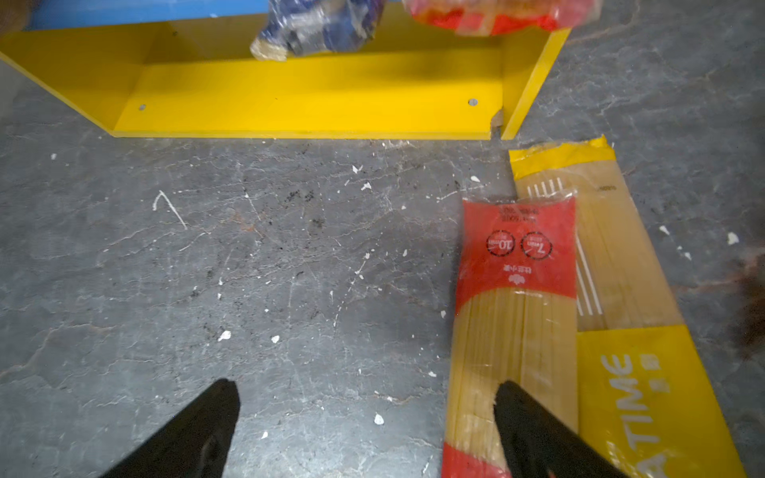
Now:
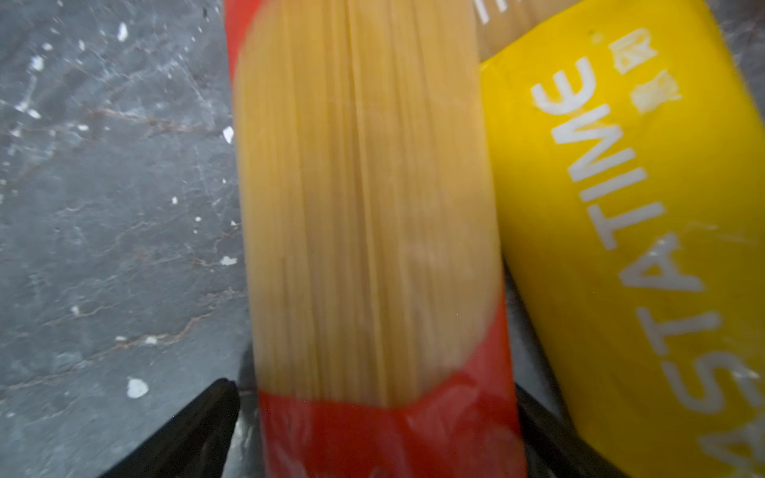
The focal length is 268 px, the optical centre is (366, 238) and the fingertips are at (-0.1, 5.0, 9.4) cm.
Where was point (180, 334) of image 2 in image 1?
[403, 401]
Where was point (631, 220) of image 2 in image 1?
[643, 439]
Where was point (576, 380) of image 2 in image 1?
out of view
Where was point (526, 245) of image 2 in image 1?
[589, 425]
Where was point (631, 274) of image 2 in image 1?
[642, 466]
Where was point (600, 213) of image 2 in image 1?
[628, 429]
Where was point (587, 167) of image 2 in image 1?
[624, 404]
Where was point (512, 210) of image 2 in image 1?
[584, 407]
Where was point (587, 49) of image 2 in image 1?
[629, 351]
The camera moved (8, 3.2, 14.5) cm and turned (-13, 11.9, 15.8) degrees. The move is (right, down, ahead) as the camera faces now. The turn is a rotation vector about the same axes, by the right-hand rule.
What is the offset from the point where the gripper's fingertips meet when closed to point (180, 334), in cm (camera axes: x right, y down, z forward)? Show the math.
Same point in image 1: (403, 401)
Lens distortion: small
Without the rotation = (403, 401) rotated by (13, -11.9, -15.8) degrees = (377, 318)
Shift in x = 377 - 180 = 197 px
Pixels from centre = 377 - 366 = 11 px
Depth = (focal length * move right - pixels from centre * move ahead) / shift = (268 * 8 - 11 * 14.5) / 197 = (2144 - 159.5) / 197 = 1984.5 / 197 = 10.1 cm
Right of the camera: about -7.0 cm
Down from the camera: about 3.4 cm
Offset = (right, down, depth) - fingertips = (-7.0, 3.4, 10.1) - (-0.1, 5.0, 9.4) = (-6.9, -1.6, 0.7) cm
Between the fingers? no
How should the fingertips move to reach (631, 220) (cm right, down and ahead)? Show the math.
Same point in image 1: (643, 439)
Lens distortion: small
Without the rotation = (643, 439) rotated by (13, -11.9, -15.8) degrees = (554, 281)
Shift in x = 554 - 631 = -77 px
Pixels from centre = 554 - 366 = 188 px
Depth = (focal length * move right - pixels from centre * move ahead) / shift = (268 * 8 - 188 * 14.5) / (-77) = (2144 - 2726) / (-77) = -582 / (-77) = 7.6 cm
Right of the camera = (x - centre x) * depth / focal length = (631 - 366) * 7.6 / 268 = 7.5 cm
Down from the camera = (y - centre y) * depth / focal length = (220 - 238) * 7.6 / 268 = -0.5 cm
Offset = (right, down, depth) - fingertips = (7.5, -0.5, 7.6) - (-0.1, 5.0, 9.4) = (7.6, -5.5, -1.8) cm
Between the fingers? no
